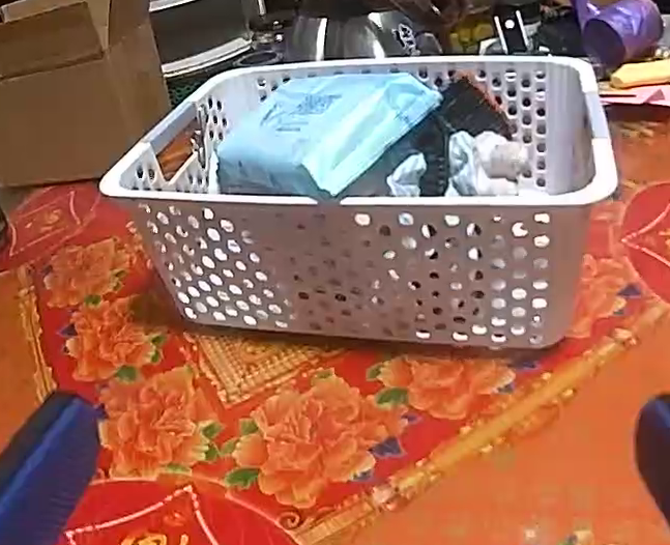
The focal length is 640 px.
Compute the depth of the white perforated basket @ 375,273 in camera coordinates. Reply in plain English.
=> From the look of it, the white perforated basket @ 375,273 is 35.0cm from the camera.
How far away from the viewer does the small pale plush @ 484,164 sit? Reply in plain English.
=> The small pale plush @ 484,164 appears at a camera distance of 34.7cm.
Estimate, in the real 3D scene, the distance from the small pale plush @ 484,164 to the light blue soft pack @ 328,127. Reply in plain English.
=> distance from the small pale plush @ 484,164 to the light blue soft pack @ 328,127 is roughly 9.1cm
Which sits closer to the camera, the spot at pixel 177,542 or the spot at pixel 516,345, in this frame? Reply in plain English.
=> The spot at pixel 177,542 and the spot at pixel 516,345 differ in depth, and the closer of them is the spot at pixel 177,542.
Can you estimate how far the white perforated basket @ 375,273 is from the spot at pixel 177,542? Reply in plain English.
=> The 3D distance between the spot at pixel 177,542 and the white perforated basket @ 375,273 comes to 18.5cm.
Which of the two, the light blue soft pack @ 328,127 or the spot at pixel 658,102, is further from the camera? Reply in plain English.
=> Comparing the light blue soft pack @ 328,127 with the spot at pixel 658,102, the object at greater depth is the spot at pixel 658,102.
